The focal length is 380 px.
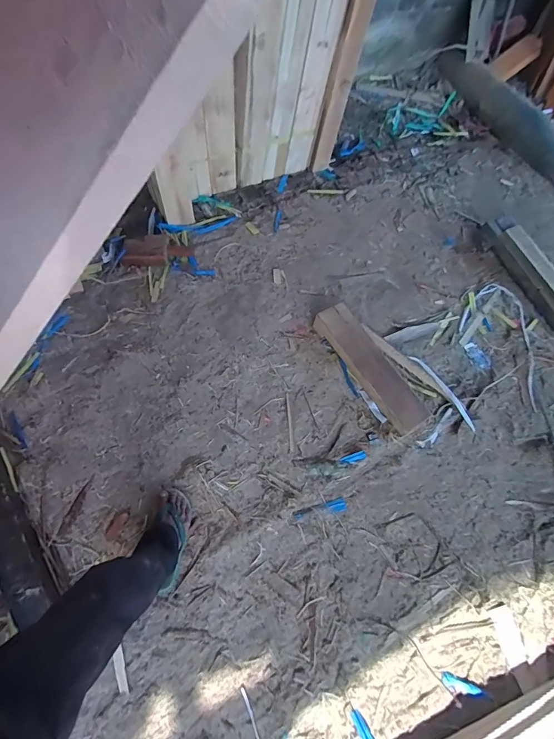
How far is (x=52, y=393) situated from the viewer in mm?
1288

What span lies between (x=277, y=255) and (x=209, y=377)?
0.66 metres

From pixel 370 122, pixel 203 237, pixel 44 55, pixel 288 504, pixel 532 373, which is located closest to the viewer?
pixel 44 55

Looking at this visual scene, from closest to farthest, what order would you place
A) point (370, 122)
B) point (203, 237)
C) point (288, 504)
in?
point (288, 504), point (203, 237), point (370, 122)

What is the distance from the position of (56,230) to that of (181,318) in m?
1.31

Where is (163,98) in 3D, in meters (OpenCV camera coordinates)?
(-0.054, -0.129, 0.180)

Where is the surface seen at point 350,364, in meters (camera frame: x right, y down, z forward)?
(0.284, -0.018, 1.452)

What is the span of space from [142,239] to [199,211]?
34.3 centimetres

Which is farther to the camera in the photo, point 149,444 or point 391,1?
point 391,1

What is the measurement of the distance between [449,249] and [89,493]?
5.839 ft

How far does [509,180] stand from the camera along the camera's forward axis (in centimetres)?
196.8

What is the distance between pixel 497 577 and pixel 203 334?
50.54 inches

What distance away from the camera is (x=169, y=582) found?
1.09m

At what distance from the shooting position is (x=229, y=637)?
3.453ft

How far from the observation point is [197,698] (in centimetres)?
99.0

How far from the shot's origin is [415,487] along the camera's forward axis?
4.170 feet

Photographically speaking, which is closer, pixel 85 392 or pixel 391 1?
pixel 85 392

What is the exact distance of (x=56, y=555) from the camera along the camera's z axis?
3.531 ft

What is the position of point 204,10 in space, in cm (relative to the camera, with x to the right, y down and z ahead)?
(-3.0, -15.0, 15.7)

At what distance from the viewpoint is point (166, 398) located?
1.34 meters

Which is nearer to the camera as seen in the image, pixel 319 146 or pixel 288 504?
pixel 288 504

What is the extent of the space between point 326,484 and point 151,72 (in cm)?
123.6

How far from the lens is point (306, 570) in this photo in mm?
1152
